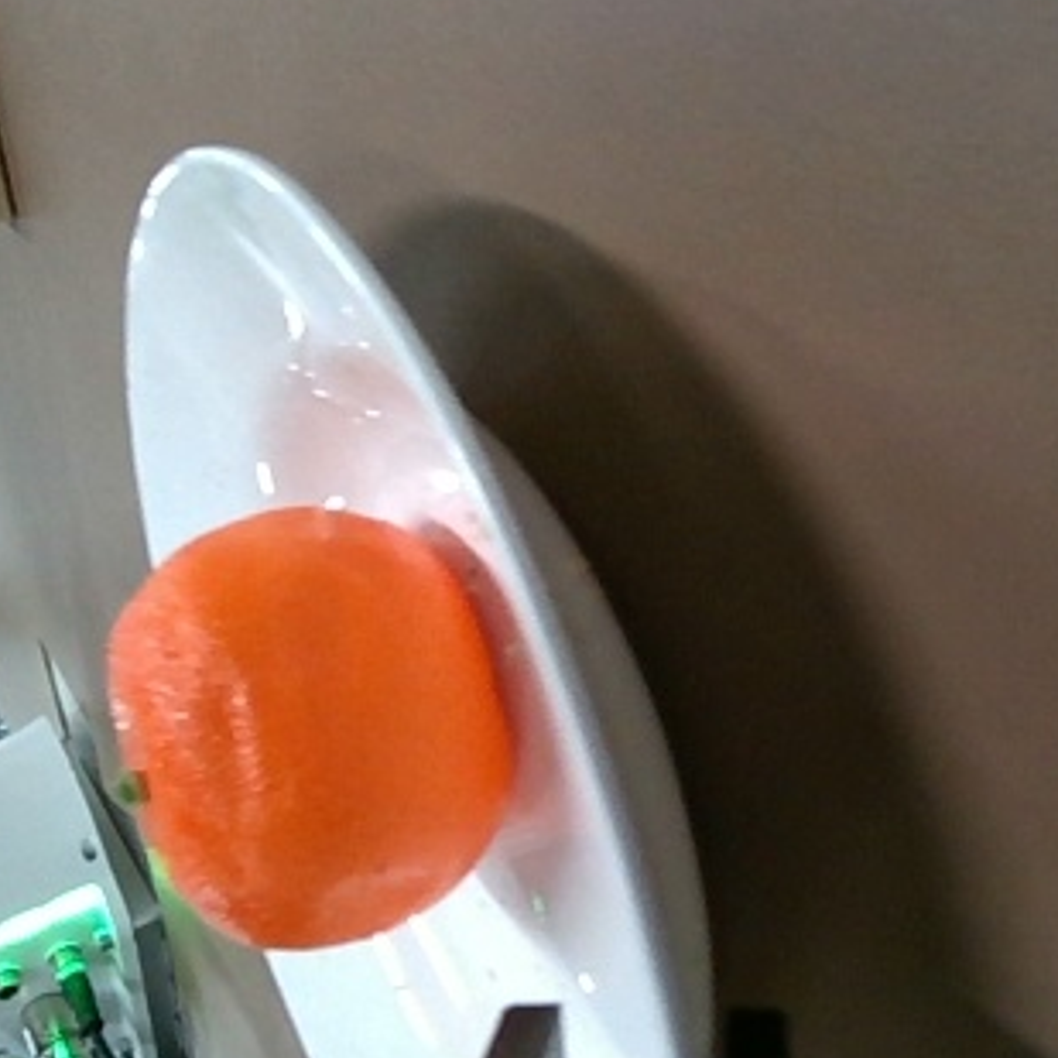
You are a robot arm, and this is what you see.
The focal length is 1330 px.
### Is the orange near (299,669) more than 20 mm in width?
yes

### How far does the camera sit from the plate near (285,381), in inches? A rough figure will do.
Its depth is about 9 in.

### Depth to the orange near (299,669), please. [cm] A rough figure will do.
Its depth is about 18 cm.

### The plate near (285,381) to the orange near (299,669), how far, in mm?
Best guess: 63 mm.

